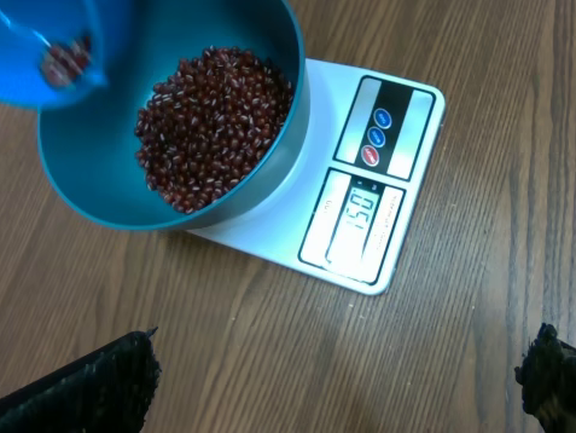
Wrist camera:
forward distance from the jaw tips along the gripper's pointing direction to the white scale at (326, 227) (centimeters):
16.5
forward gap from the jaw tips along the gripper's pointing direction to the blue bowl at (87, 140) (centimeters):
17.7
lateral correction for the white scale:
left
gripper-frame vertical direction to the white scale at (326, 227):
down
